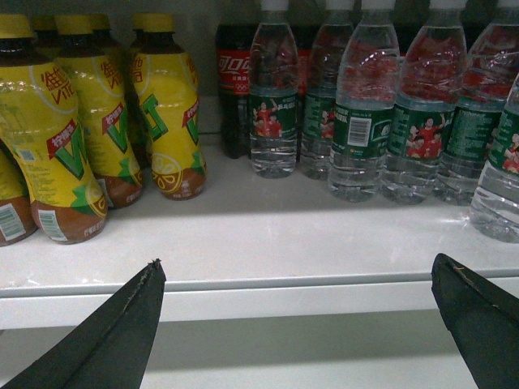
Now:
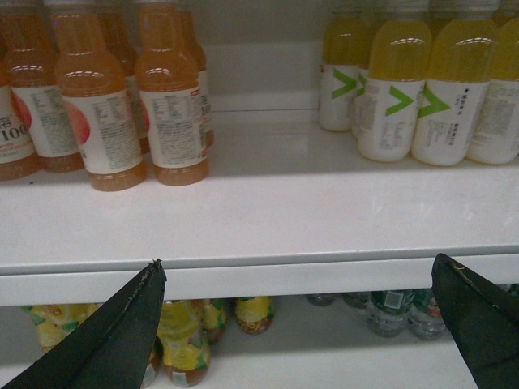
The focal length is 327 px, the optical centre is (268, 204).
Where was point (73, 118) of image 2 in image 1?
out of view
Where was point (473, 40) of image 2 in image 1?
out of view
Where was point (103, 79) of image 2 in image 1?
out of view
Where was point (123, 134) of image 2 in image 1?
out of view
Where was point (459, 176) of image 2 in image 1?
out of view
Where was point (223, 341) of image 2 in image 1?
[134, 206]
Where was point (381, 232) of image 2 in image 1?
out of view
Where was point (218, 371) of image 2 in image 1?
[117, 231]
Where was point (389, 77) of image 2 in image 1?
out of view
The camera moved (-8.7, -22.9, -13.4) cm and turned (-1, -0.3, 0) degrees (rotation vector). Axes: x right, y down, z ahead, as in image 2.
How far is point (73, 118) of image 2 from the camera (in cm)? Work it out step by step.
Match in image 1: out of view, so can't triangulate
Estimated depth ≈ 32.0 cm
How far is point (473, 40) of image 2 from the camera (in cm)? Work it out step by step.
Match in image 1: out of view, so can't triangulate
Estimated depth ≈ 33.2 cm
